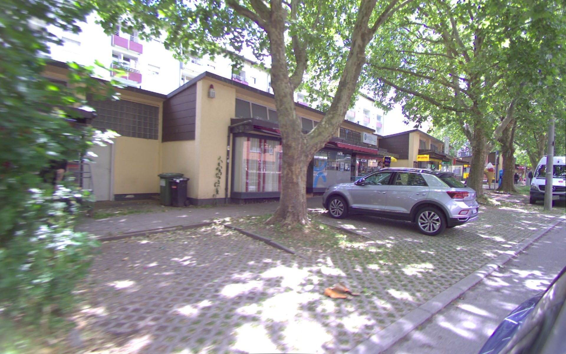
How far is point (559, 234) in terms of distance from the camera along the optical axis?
294 inches

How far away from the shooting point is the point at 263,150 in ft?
36.2

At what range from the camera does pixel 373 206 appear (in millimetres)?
7961

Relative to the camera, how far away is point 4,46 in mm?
2265

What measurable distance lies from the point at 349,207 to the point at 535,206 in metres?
10.9

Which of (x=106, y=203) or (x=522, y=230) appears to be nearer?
(x=522, y=230)

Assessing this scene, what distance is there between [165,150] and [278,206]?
6275mm

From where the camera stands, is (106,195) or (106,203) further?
(106,195)

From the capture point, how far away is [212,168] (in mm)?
9992

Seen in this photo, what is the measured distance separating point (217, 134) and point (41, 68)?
6627 millimetres

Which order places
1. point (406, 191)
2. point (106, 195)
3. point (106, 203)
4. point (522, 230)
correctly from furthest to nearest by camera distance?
1. point (106, 195)
2. point (106, 203)
3. point (522, 230)
4. point (406, 191)

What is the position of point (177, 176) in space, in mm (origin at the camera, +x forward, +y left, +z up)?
(9517, 3326, -100)

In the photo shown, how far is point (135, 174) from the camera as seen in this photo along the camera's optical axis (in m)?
10.8

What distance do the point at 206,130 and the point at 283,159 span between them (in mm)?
4188

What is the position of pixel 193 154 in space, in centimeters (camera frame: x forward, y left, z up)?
(991, 290, 63)

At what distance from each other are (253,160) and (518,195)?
19.0m

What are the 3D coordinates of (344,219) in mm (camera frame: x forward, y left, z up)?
(8440, -1874, -1260)

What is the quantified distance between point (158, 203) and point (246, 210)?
3359mm

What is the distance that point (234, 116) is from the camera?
10.8 meters

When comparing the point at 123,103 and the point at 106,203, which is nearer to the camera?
the point at 106,203

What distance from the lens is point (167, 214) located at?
7872mm

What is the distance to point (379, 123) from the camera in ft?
234

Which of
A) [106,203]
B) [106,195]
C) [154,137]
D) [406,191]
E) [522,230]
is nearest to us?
[406,191]
